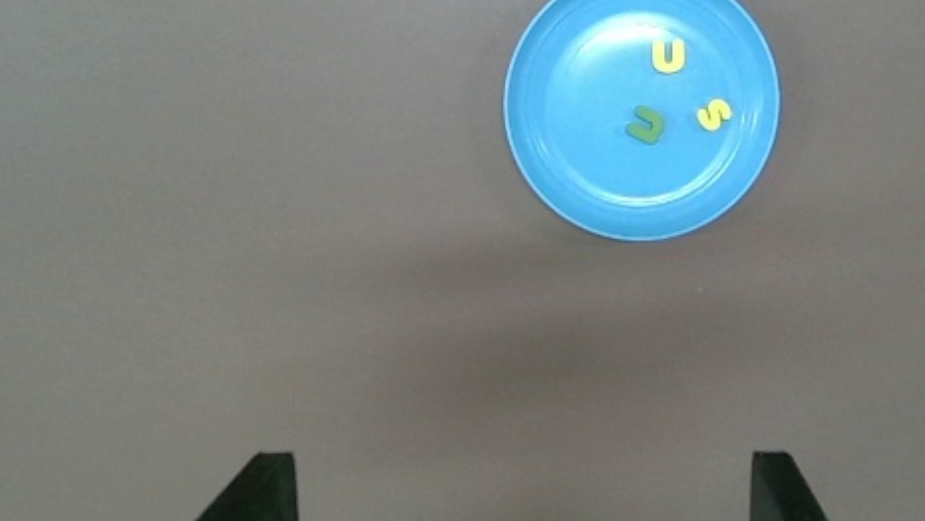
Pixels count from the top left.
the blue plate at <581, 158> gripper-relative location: right: 1.5 centimeters, up: 4.1 centimeters, forward: 41.5 centimeters
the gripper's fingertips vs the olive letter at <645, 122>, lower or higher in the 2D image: lower
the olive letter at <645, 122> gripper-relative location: right: 6.2 centimeters, up: 6.7 centimeters, forward: 41.5 centimeters
